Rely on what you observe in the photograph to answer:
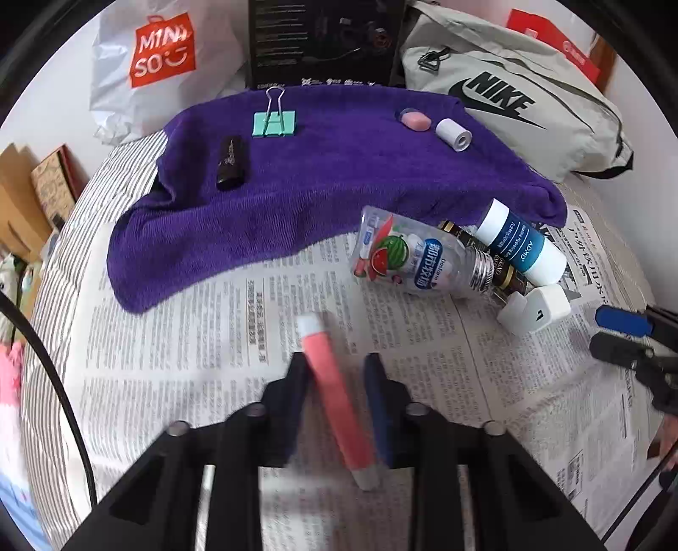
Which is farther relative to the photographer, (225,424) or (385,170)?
(385,170)

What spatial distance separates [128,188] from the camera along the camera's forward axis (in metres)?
0.188

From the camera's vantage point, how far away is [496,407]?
0.115 m

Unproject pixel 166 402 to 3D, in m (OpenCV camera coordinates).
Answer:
(-0.088, 0.057, 0.107)

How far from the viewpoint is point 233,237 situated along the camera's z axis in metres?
0.136

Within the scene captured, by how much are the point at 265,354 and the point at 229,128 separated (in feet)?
0.783

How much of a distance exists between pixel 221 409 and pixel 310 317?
6.5 centimetres

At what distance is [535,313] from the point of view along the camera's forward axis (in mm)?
129

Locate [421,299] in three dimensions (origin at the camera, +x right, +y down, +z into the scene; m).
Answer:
(0.051, 0.003, 0.148)

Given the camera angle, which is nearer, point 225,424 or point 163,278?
point 225,424

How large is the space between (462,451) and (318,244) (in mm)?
137

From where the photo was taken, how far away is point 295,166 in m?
0.192

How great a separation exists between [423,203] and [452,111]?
22.1cm

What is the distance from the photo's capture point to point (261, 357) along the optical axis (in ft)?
0.412

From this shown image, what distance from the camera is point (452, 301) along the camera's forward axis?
149 mm

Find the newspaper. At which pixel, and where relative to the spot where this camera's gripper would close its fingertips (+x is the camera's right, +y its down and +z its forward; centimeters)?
(178,382), offset (-8.2, 1.2, -1.7)

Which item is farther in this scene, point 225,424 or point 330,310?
point 330,310

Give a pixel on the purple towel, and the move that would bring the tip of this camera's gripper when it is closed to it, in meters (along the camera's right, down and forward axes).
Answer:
(339, 170), offset (0.004, -0.135, 0.062)

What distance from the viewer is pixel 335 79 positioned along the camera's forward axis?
0.942ft
